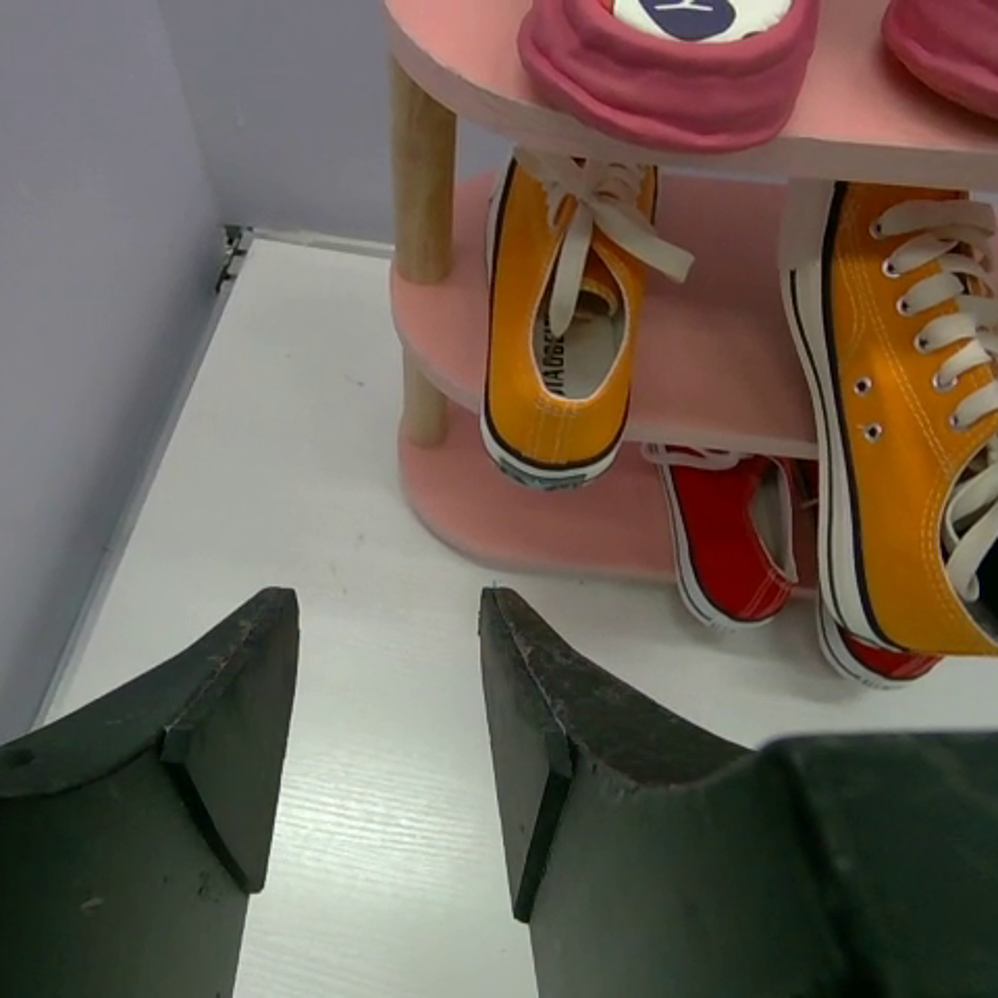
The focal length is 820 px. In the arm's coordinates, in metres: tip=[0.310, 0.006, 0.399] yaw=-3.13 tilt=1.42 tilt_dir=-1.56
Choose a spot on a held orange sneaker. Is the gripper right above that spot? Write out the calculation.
Held orange sneaker: at (913, 396)
Spot straight below the gripper: (409, 868)
Offset right in the image ≈ 0.204 m
Offset up in the image ≈ 0.139 m
Image right, in the arm's axes = (cos(yaw), sin(yaw)) = (cos(-3.13), sin(-3.13)) = (-1.000, -0.012)
Image up, in the arm's axes = (-sin(yaw), cos(yaw)) = (0.012, -1.000)
Move = offset right * image right + offset up * image up = 0.204 * (-1.000, -0.012) + 0.139 * (0.012, -1.000) = (-0.202, -0.141) m
Goal = tip + move = (0.310, 0.006) + (-0.202, -0.141) = (0.108, -0.135) m
Length of the move = sqrt((-0.202)^2 + (-0.141)^2) = 0.246 m
Lined up (within 0.02 m)? 0.246 >= 0.02, so no
